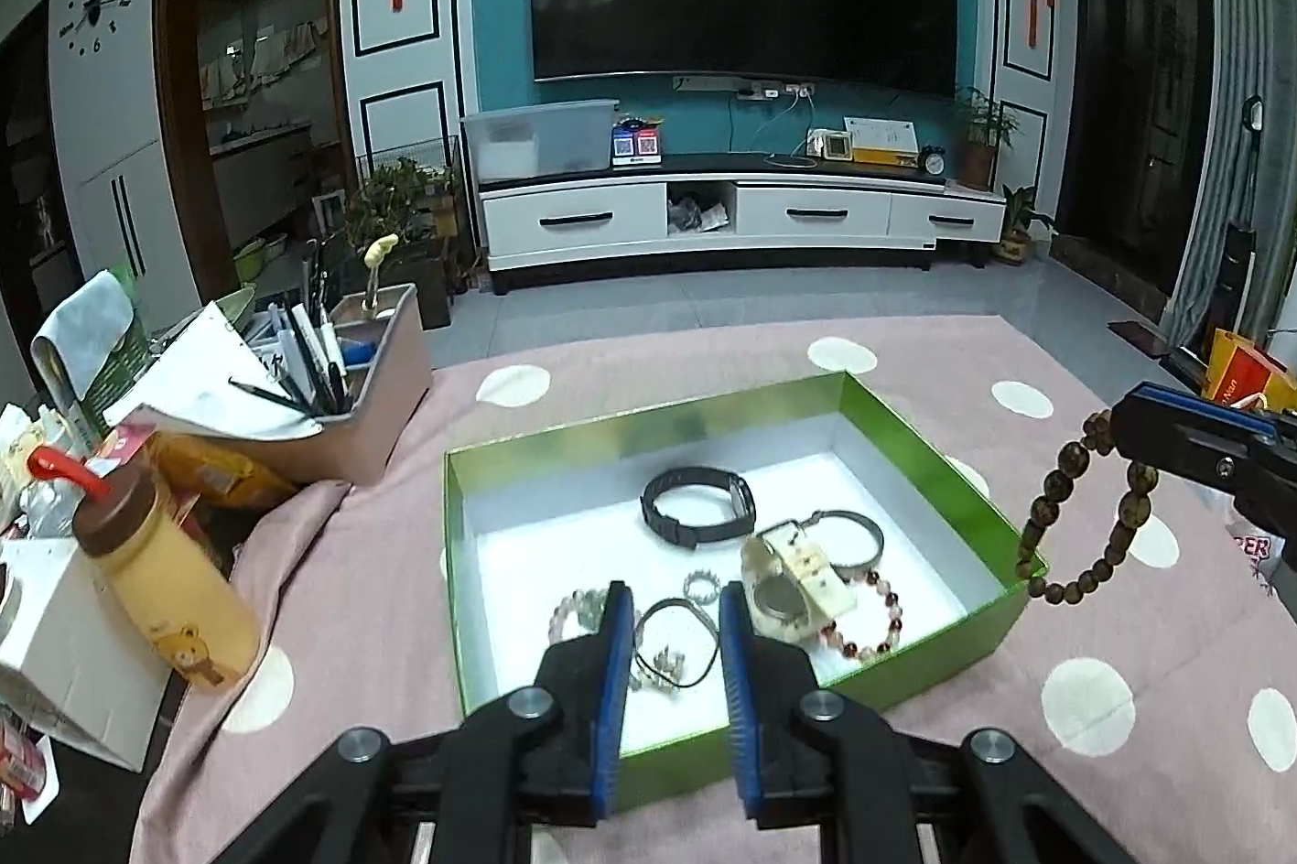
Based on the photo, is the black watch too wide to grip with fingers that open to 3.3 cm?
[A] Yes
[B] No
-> [A] Yes
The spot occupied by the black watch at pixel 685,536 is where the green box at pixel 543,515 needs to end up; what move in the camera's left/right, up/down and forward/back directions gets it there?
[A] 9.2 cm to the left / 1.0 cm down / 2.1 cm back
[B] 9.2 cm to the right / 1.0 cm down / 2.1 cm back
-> [B] 9.2 cm to the right / 1.0 cm down / 2.1 cm back
